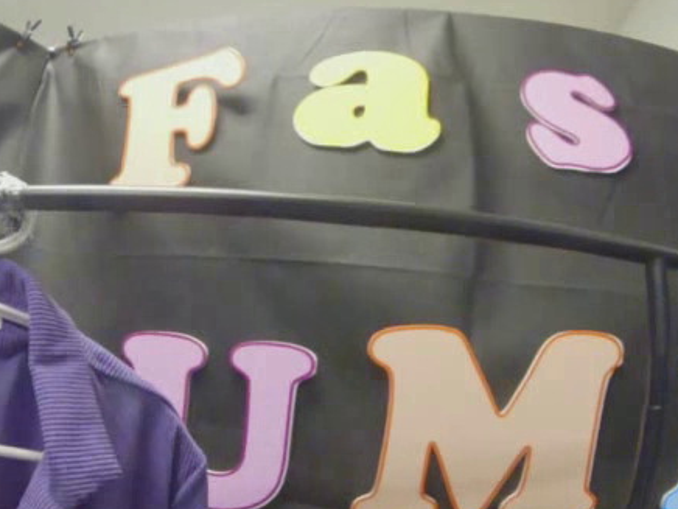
Estimate the distance from the camera to the rail at <310, 209>. [cm] Number only.
29.2
Which of the point at <114, 106> and the point at <230, 354> is at the greater distance from the camera?
point at <114, 106>
Checking: how far is the point at <448, 72> from my camera right now in cm? Number only.
82.3
Given the point at <557, 319> and the point at <193, 173>, return the one farther from the camera.
point at <193, 173>
Along the viewing direction, how far away is the point at <442, 91> in cm? Number only.
80.2
How far from the camera would you say the point at <403, 21> is in cm? Number only.
89.9
